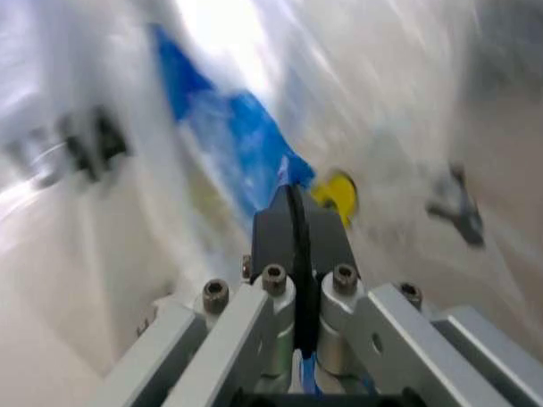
**Question:** Estimate the extra distance from the camera to pixel (136, 239) compared with pixel (85, 103). Report lengths in metres. A rough figure will do. Leave out the unit.
**Answer:** 0.04

**Question:** Estimate how far from the lens pixel (54, 113) is. Report lengths in metres. A rough figure will do. Leave out the unit.
**Answer:** 0.18

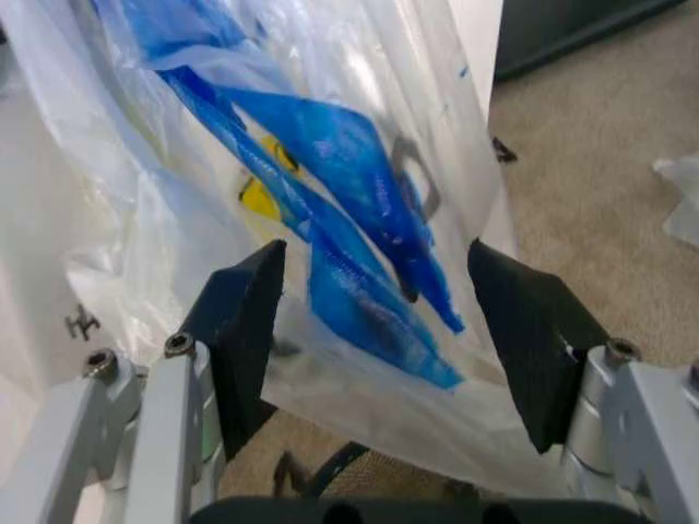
**Question:** Estimate the extra distance from the camera to pixel (505, 90) compared with pixel (667, 341). Report lengths in metres. A rough figure will do. Leave out the unit.
**Answer:** 0.38

**Question:** Estimate how far from the lens pixel (644, 46) is. Report lengths in metres. A rough figure will do. Leave out the unit.
**Answer:** 0.87

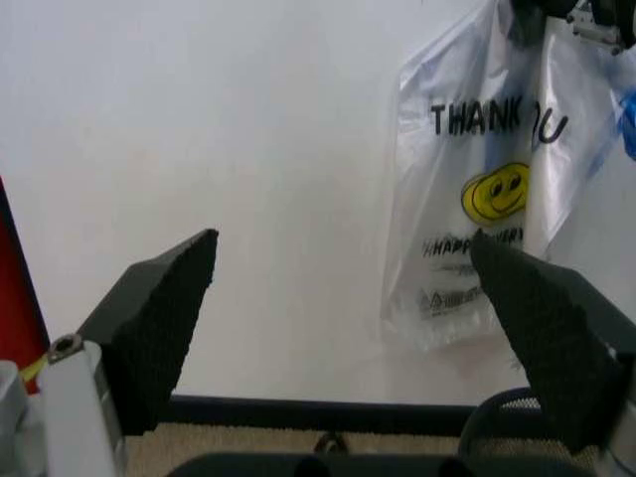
**Question:** Estimate how far from the lens pixel (267, 245) is. Report lengths in metres. A rough figure will do. Leave out the unit.
**Answer:** 0.52

